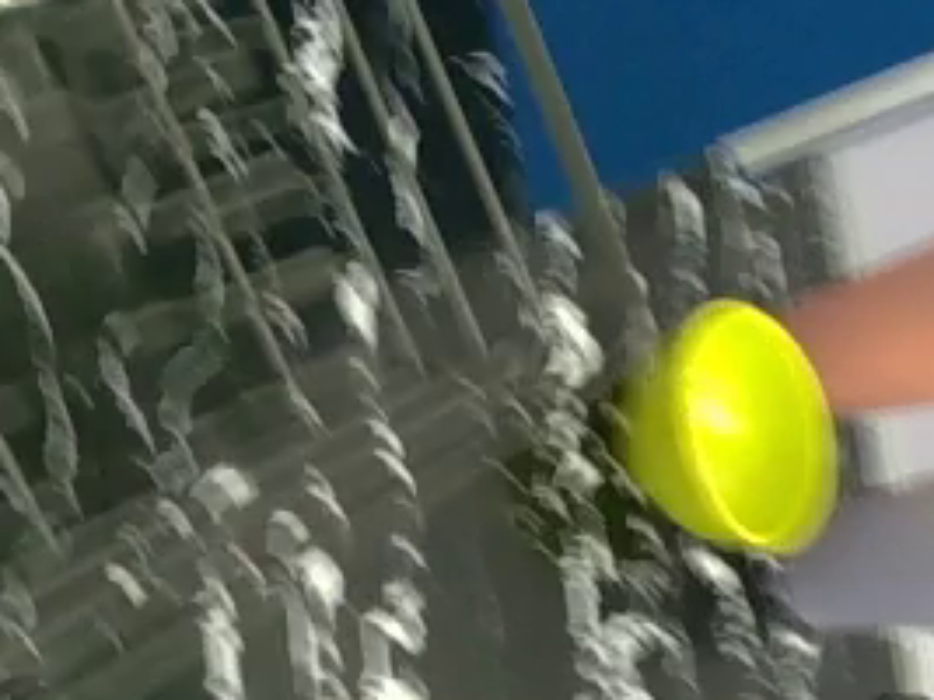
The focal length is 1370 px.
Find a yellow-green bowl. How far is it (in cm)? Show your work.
Position in the image: (732, 421)
Edge pixels: (654, 350), (828, 523)
Size in the image = √((828 − 654)² + (523 − 350)²) = 245 px
Real size ≈ 11.7 cm
Depth = focal length × real size / size in the image = 1370 × 11.7 / 245 = 65.4 cm
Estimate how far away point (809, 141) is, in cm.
70.7
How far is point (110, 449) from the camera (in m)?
0.450
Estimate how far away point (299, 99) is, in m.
0.529
